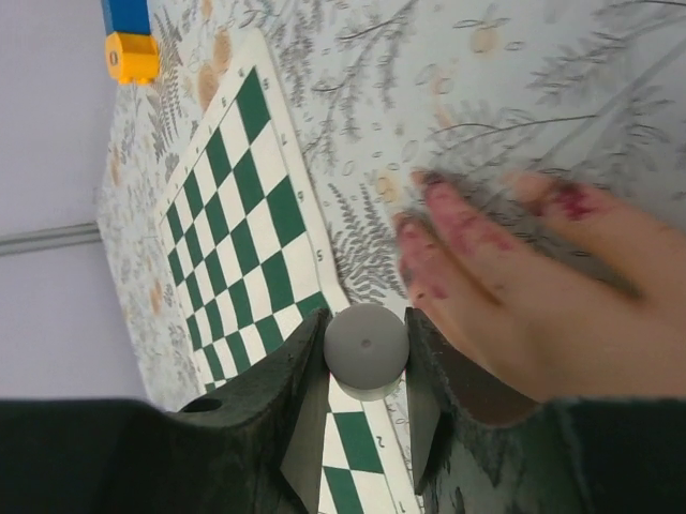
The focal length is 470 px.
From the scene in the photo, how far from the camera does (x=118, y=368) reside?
0.881 meters

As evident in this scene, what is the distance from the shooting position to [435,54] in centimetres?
18.1

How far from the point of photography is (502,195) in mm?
168

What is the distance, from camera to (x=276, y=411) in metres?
0.072

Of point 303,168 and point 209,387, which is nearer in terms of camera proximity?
point 303,168

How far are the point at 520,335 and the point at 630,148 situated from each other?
63 mm

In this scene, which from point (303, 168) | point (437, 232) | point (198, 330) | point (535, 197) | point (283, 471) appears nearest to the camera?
point (283, 471)

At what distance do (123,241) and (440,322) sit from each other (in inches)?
26.17

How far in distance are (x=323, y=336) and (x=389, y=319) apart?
19 millimetres

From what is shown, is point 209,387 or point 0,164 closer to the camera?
point 209,387

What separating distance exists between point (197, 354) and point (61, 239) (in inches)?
21.92

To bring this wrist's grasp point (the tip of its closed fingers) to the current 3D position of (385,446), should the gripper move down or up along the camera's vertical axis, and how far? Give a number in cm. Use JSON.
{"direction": "down", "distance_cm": 8.5}

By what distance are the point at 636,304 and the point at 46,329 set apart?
95.7 cm

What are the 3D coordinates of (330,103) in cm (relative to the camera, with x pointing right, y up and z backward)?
(-0.6, 7.9, -24.1)

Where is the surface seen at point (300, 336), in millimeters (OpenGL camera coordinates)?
(-10, -20, -116)

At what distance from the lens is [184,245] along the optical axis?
475 mm

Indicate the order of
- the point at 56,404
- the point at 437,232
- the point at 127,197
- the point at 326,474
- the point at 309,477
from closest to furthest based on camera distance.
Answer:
the point at 56,404
the point at 309,477
the point at 437,232
the point at 326,474
the point at 127,197

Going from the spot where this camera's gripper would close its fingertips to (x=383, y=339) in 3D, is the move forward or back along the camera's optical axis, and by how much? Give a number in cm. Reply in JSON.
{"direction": "back", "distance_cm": 2.4}

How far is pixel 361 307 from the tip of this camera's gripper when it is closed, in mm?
22

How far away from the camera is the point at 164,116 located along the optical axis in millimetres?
455

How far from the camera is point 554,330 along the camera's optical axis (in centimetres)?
12.0

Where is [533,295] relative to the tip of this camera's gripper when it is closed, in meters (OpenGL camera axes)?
(0.045, 0.009, 0.023)

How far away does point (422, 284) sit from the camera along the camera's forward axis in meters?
0.172

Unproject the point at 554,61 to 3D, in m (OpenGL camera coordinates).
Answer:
(0.067, 0.062, -0.143)

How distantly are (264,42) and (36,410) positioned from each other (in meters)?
0.285

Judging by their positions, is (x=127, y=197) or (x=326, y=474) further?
(x=127, y=197)

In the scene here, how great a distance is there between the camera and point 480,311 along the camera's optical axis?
5.59 inches
